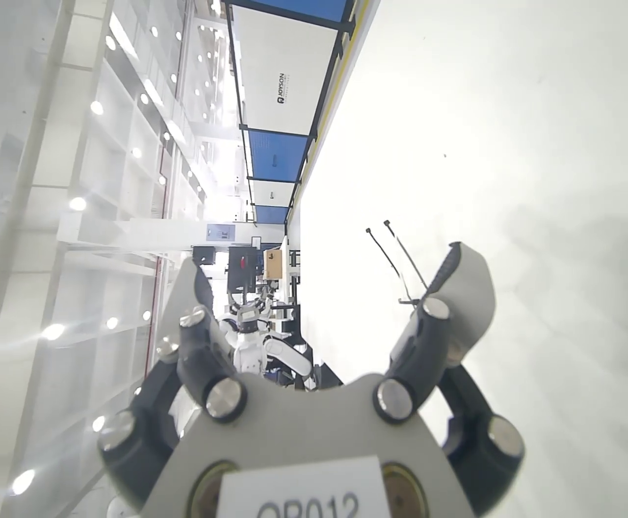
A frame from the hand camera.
From the viewpoint of this photo, point (215, 275) is 6.38 meters away.
In camera coordinates, point (514, 198) has a depth of 0.14 meters.
Measured from the camera, point (142, 185) is 6.45 meters away.
